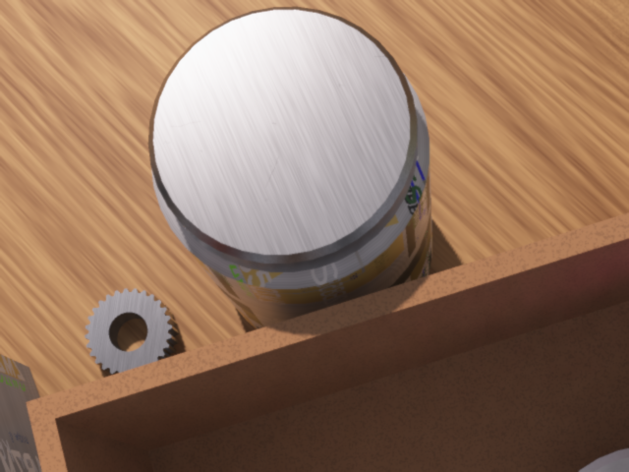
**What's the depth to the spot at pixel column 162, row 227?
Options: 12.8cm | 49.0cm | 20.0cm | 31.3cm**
49.0cm

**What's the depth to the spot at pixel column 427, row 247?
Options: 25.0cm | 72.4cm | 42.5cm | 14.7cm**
42.5cm

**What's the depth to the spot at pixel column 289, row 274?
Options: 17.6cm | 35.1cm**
35.1cm

